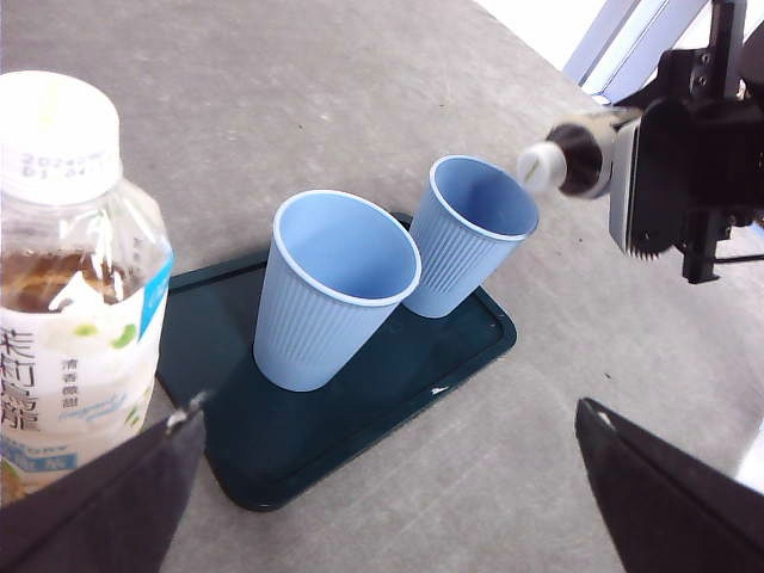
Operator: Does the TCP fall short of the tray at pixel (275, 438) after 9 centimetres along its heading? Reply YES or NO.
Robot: YES
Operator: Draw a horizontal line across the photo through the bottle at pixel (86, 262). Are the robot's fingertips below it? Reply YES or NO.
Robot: YES
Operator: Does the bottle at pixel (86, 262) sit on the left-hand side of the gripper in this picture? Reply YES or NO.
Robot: YES
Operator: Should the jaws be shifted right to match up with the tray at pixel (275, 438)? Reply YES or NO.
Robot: NO
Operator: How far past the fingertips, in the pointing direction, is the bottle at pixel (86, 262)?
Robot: 1.4 inches
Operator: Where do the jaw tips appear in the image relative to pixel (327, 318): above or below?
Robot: below
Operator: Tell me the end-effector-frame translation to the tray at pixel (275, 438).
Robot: left 2.7 inches, down 4.9 inches, forward 6.4 inches
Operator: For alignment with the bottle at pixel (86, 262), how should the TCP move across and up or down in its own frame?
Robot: left 3.3 inches, up 1.0 inches
